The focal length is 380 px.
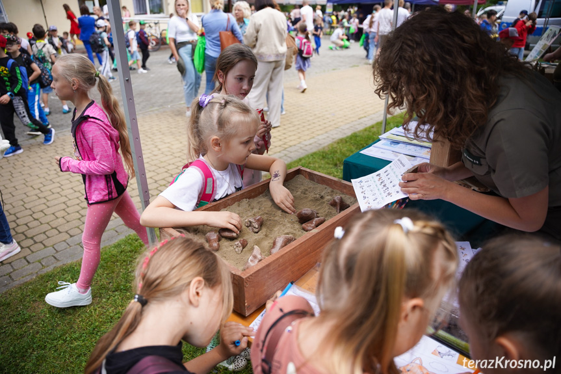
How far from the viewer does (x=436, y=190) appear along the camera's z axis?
1713mm

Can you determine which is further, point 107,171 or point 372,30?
point 372,30

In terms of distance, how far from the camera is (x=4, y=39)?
15.9 feet

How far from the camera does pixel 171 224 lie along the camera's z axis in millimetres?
1839

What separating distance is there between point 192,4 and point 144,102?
38.1 ft

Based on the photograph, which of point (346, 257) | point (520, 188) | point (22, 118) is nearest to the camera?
point (346, 257)

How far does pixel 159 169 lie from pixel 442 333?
4550 millimetres

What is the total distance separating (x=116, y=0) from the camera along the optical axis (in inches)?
77.5

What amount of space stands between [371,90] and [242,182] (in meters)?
8.64

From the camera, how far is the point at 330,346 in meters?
0.92

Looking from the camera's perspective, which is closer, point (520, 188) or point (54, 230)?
point (520, 188)

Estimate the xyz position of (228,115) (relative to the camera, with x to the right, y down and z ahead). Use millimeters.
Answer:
(-292, -402, 2125)

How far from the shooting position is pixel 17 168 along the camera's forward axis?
529 centimetres

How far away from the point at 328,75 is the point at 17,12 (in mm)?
11600

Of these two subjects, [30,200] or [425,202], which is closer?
[425,202]

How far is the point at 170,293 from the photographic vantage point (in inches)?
45.9

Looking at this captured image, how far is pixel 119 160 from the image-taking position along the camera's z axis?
8.83 feet

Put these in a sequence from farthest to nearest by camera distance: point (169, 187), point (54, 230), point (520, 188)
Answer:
point (54, 230), point (169, 187), point (520, 188)

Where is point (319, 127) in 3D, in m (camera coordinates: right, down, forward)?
(0.73, -1.11, 7.07)

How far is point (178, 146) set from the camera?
6.09m

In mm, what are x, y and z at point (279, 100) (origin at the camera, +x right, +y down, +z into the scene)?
(-23, -1519, 6648)

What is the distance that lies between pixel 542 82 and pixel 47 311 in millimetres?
3429

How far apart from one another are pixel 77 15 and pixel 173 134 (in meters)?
12.6
